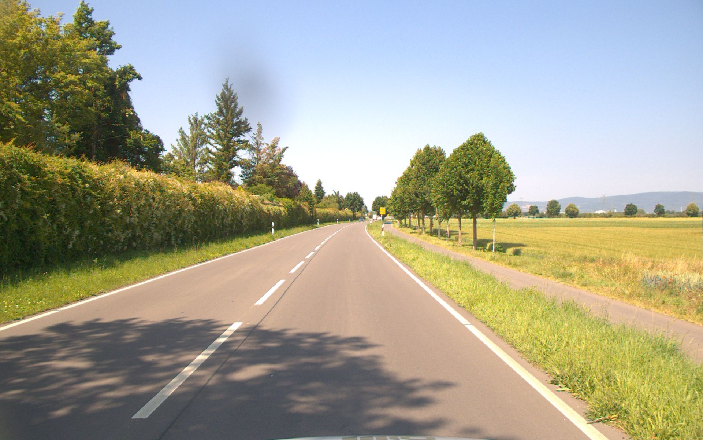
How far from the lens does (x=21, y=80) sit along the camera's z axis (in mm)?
22206

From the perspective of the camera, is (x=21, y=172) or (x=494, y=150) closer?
(x=21, y=172)

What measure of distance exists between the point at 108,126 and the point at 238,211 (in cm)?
995

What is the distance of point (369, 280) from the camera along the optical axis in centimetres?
1457

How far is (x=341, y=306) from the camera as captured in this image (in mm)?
10284

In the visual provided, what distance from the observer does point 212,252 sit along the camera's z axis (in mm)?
23269

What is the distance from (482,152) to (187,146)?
3842 centimetres

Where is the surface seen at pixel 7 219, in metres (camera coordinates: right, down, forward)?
(-7.61, 0.07, 12.86)

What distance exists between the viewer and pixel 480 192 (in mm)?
43814

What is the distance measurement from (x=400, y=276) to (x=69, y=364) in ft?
33.8

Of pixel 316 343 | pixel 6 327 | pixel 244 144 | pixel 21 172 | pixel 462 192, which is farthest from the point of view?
pixel 244 144

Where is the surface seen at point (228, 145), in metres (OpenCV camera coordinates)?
(-14.64, -7.70, 67.32)

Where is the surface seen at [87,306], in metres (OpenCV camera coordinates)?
(-4.74, 1.50, 10.40)

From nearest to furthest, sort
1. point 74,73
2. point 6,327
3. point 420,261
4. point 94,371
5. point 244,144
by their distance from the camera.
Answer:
point 94,371 → point 6,327 → point 420,261 → point 74,73 → point 244,144

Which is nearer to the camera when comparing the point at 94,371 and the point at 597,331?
the point at 94,371

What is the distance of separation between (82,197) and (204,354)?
11772mm

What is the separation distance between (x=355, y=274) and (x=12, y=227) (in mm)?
8246

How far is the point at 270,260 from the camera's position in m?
21.0

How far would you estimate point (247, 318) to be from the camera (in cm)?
899

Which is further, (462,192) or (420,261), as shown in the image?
(462,192)

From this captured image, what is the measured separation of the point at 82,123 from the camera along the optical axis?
26364 mm

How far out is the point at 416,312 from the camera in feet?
31.8

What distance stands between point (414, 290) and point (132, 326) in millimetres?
6184
